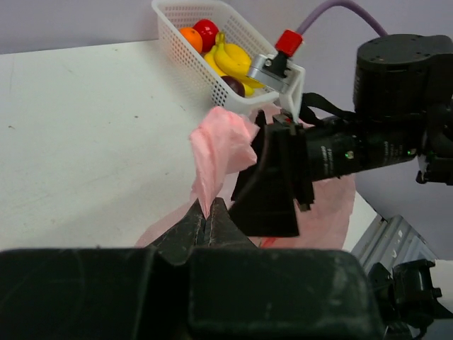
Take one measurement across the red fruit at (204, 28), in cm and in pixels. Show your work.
Actual size ≈ 7.3 cm
Edge pixels: (201, 19), (212, 46)
Apparent size = √((212 − 201)² + (46 − 19)²) = 29 px
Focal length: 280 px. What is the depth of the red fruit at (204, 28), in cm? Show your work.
Distance = focal length × actual size / apparent size = 280 × 7.3 / 29 = 70.5 cm
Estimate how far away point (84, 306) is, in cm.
3.1
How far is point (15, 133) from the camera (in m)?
0.44
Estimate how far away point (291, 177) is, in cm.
24.1
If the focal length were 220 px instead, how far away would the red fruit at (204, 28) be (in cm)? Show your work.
Distance = focal length × actual size / apparent size = 220 × 7.3 / 29 = 55.4 cm
